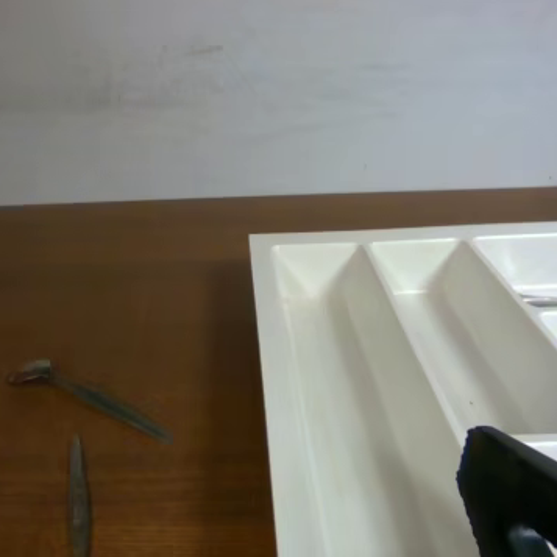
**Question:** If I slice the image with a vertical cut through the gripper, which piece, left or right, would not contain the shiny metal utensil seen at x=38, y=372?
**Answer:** Right

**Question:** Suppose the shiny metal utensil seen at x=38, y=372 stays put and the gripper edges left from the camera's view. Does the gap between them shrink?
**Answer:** Yes

